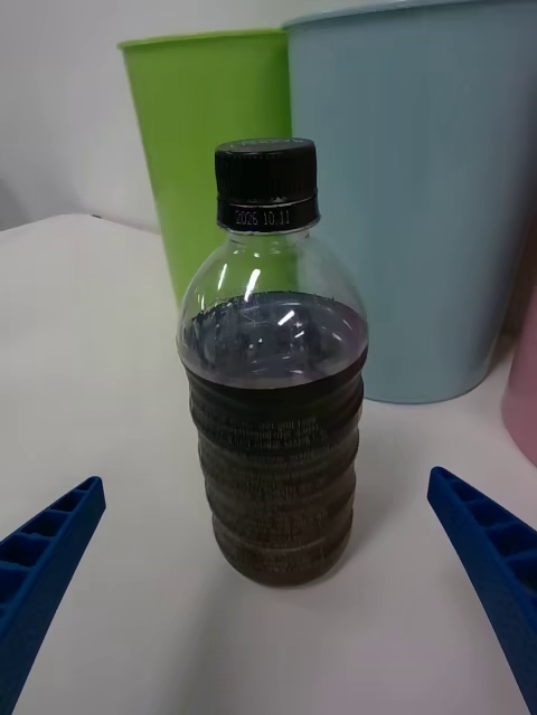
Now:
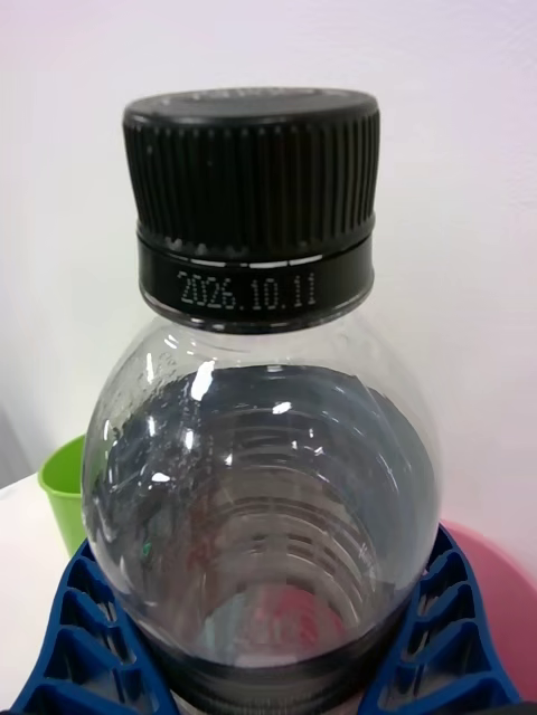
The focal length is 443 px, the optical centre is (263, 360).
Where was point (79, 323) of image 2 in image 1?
out of view
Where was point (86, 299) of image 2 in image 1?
out of view
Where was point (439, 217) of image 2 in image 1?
out of view
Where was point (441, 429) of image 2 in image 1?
out of view
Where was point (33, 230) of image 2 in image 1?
out of view
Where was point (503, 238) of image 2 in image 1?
out of view
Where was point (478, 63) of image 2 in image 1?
out of view
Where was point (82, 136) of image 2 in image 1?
out of view
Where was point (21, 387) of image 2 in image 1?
[22, 106]
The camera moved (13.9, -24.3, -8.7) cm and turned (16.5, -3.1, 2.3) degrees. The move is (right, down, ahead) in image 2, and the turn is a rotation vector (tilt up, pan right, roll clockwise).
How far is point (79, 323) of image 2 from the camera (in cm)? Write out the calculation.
Same point in image 1: out of view, so can't triangulate
Estimated depth: about 64.4 cm
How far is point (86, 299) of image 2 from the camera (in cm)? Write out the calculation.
Same point in image 1: out of view, so can't triangulate
Estimated depth: about 60.4 cm
